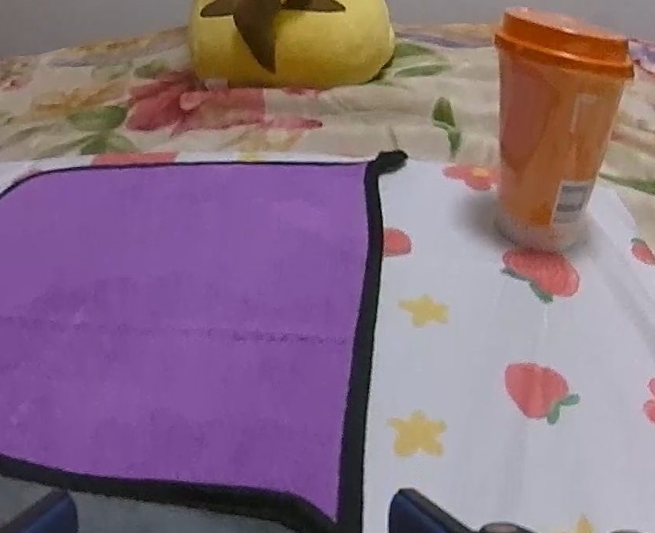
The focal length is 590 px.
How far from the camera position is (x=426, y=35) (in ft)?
2.61

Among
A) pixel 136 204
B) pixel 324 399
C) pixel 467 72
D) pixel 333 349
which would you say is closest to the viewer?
pixel 324 399

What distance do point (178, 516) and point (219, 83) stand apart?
0.54 meters

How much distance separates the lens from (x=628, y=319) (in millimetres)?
282

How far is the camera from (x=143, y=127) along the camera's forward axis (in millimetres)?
559

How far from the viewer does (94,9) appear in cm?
150.7

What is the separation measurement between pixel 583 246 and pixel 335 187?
0.535ft

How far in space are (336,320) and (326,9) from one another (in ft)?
1.39

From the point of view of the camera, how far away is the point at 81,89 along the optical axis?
28.27 inches

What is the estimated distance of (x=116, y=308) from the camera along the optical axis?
0.914 feet

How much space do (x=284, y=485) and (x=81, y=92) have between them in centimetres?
67.9

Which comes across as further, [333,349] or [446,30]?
[446,30]

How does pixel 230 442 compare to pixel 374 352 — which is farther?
pixel 374 352

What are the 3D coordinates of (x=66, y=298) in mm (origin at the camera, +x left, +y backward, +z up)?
(137, -287, -14)

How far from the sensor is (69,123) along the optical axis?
58.8cm

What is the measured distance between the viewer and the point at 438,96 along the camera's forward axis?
59.2 cm

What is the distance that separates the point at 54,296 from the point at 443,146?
1.092 feet

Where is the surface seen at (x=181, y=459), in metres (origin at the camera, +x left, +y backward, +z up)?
(0.054, -0.203, -0.071)

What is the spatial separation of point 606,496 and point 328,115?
45.2 centimetres

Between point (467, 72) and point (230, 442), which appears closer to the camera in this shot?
point (230, 442)

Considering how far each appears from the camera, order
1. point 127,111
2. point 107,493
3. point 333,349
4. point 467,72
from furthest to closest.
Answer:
point 467,72, point 127,111, point 333,349, point 107,493

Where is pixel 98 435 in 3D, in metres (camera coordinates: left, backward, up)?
(0.090, -0.211, -0.066)

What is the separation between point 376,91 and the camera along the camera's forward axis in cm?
58.4
